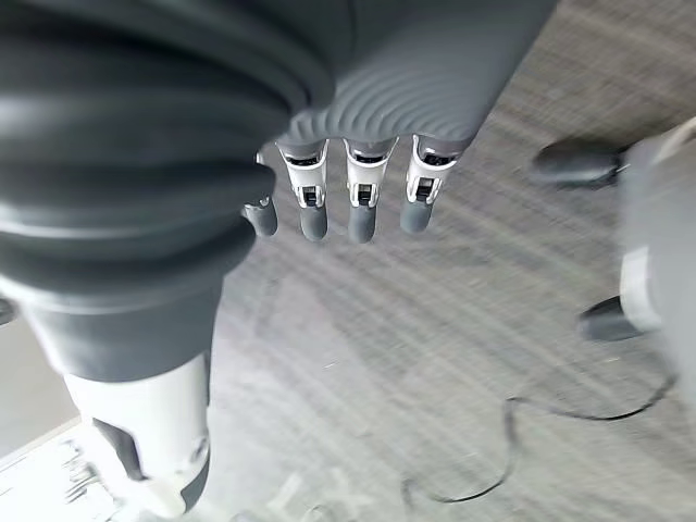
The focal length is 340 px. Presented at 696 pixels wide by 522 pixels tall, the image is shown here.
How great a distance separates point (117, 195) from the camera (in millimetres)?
51

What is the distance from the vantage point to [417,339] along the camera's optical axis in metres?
0.80

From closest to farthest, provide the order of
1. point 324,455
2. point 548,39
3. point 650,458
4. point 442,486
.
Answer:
1. point 548,39
2. point 650,458
3. point 442,486
4. point 324,455

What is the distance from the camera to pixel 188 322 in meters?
0.07

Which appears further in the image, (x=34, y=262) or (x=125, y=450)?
(x=125, y=450)

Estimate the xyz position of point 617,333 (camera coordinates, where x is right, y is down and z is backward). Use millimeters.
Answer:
(445, 84, -542)

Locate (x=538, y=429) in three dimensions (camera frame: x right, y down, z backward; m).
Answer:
(0.426, 0.310, -0.717)

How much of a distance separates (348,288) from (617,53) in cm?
61.4

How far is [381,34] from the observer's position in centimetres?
6.5

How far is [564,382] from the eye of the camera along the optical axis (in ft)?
2.15

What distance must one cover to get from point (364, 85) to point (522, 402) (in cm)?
80.3

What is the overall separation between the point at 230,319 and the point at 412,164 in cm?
109.6

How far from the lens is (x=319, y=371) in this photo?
1020 millimetres

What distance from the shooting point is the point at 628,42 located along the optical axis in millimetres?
451

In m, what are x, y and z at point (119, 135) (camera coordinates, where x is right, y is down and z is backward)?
(-0.030, -0.020, -0.048)

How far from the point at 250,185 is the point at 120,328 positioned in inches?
1.42

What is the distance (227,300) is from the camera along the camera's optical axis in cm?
113.3

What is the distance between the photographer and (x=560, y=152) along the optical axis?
1.696 feet

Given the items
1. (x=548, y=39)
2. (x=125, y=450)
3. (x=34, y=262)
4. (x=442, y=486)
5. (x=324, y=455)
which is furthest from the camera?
(x=324, y=455)

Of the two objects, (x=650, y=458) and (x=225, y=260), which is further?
(x=650, y=458)

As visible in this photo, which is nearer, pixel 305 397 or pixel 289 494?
pixel 305 397

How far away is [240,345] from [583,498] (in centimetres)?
99.4

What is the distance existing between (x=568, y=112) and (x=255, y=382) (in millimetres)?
1132
